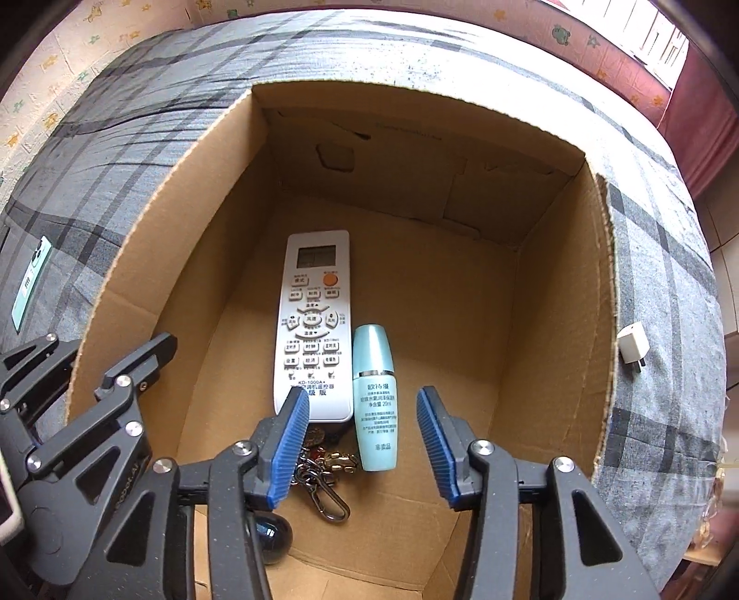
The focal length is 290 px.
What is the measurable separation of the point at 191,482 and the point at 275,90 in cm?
20.6

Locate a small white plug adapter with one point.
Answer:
[634,344]

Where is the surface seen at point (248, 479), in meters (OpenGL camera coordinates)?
(-0.032, -0.044, -0.065)

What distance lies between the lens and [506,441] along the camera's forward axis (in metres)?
0.141

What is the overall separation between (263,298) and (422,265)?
121 millimetres

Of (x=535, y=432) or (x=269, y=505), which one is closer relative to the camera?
(x=269, y=505)

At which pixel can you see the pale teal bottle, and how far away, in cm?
[375,406], 15.2 cm

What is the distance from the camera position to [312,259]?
0.639 feet

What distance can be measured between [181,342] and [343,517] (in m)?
0.156

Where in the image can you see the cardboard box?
[596, 323]

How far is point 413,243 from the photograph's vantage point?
0.694ft

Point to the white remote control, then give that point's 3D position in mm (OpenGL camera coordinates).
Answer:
(314, 323), at (-30, -2, -173)

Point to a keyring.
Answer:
(324, 476)

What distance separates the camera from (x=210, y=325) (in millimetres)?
189

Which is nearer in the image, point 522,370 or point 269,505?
point 269,505

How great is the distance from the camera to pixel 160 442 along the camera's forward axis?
0.149m

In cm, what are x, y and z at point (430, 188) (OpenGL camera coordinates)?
(4.7, 9.4, -18.3)

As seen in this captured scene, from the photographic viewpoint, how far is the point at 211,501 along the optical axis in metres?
0.051

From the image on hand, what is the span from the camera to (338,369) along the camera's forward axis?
163 mm

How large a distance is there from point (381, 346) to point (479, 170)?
0.128m

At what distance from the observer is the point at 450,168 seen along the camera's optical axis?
0.160m

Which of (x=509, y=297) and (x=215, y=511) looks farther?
(x=509, y=297)
